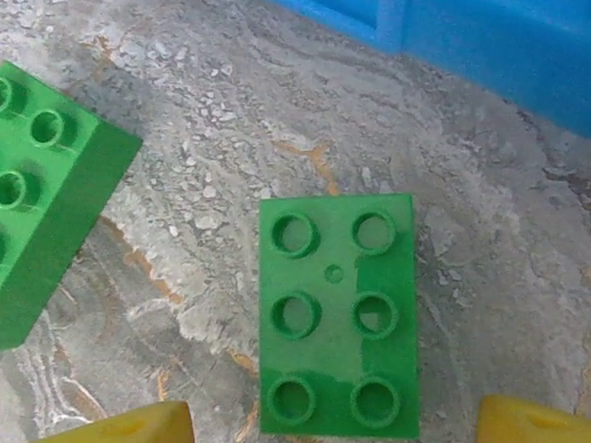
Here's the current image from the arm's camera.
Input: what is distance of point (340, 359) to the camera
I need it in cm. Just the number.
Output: 10.1
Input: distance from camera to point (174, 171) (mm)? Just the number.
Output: 136
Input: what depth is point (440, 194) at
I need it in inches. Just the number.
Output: 4.7
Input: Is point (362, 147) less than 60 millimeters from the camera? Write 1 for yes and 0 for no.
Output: 0
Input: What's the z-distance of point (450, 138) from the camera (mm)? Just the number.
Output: 121
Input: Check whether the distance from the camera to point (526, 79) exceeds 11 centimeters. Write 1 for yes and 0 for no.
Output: 0
